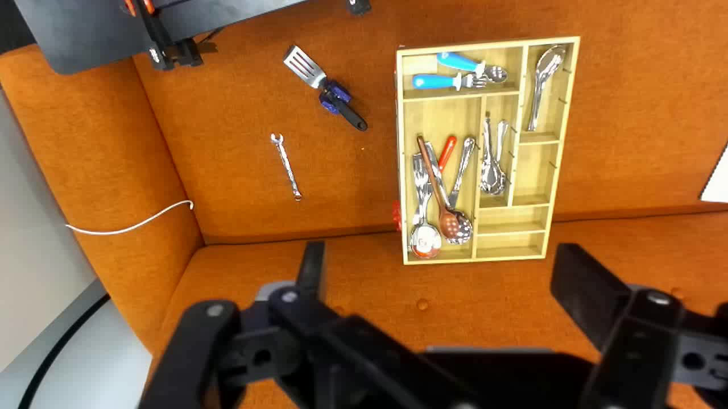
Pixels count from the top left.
Query: Given the spot at (98,301) and the pale cutlery tray located at (477,255), return the one farther from the camera.
Result: the spot at (98,301)
Query: In the actual world, the silvery wrench located at (289,170) is how far from the spot at (684,283) in inches?
Result: 33.8 inches
Query: Judging from the image, how far is the spot at (708,38) from the spatula located at (345,109) in inches?
Result: 28.1 inches
Query: So how far is the orange sofa located at (340,170) from the pale cutlery tray located at (477,255) in inches?
Result: 14.3 inches
Query: How far is the orange sofa located at (340,170) from where the picture was taken in inches?
Result: 38.3 inches
Query: what depth is the spatula located at (345,109) at
(Unit: inches)
Result: 33.7 inches
Query: How far from the camera would you say the spot at (708,38) is in inches?
Result: 31.6 inches
Query: Between the spot at (336,258) and the spot at (226,237), how far is it in inches?
Result: 11.8 inches
